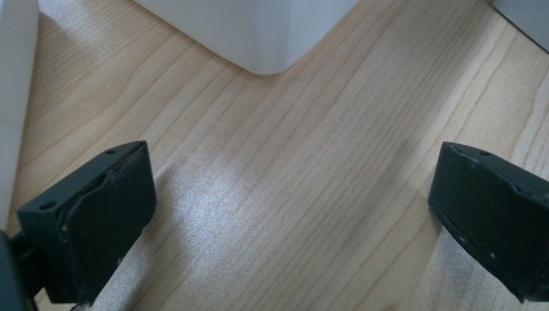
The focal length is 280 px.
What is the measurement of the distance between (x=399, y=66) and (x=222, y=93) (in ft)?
0.26

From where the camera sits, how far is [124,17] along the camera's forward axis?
0.13 meters

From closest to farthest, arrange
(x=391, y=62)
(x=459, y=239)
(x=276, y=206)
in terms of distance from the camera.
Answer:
(x=459, y=239) < (x=276, y=206) < (x=391, y=62)

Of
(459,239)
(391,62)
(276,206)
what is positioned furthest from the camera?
(391,62)

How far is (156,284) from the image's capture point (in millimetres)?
87

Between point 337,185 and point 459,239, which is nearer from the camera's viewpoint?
point 459,239

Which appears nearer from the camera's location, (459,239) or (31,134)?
(459,239)

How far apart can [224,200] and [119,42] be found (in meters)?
0.09

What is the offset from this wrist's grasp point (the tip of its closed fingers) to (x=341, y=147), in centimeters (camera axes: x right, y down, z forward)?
(1.5, -1.0, -0.6)

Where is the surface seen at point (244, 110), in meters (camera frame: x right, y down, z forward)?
(-0.012, -0.018, 0.112)

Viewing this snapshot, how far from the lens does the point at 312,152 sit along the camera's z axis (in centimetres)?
10.5

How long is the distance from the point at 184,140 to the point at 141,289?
0.169 feet

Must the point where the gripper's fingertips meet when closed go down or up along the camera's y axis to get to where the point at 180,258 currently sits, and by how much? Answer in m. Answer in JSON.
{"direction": "down", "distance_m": 0.027}

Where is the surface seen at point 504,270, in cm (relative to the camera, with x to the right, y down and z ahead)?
(5.3, 2.7, 6.4)

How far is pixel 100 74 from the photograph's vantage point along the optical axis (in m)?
0.12

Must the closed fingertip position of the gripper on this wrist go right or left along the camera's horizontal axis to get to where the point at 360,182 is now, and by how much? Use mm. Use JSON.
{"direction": "right", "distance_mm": 21}

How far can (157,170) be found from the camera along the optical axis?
10.1cm

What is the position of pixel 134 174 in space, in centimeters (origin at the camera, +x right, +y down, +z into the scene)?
(-3.7, 0.5, 7.5)

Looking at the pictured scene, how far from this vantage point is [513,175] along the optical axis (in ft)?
0.21

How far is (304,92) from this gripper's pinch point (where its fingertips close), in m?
0.03

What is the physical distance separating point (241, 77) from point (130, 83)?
0.05 metres

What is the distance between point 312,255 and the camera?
91 mm

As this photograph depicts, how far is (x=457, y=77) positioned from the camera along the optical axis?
0.395ft

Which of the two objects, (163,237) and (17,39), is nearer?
(163,237)

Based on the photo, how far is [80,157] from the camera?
10.3 centimetres

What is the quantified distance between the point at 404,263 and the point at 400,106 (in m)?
0.06

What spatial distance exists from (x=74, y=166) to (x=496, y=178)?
0.13 metres
